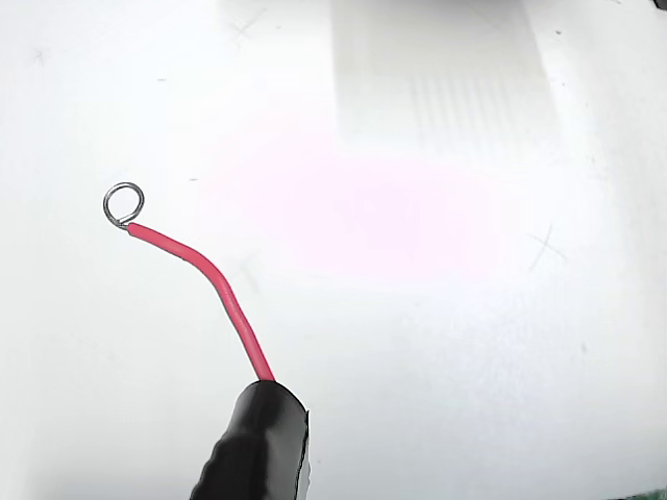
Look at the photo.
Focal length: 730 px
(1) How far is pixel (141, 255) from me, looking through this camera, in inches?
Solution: 10.3 inches.
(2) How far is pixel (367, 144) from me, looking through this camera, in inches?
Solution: 10.9 inches.
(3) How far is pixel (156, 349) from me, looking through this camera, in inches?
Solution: 9.7 inches.
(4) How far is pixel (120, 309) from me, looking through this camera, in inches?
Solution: 9.9 inches.
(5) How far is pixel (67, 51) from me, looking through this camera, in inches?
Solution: 12.1 inches.
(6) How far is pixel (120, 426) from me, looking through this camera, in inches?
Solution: 9.2 inches.
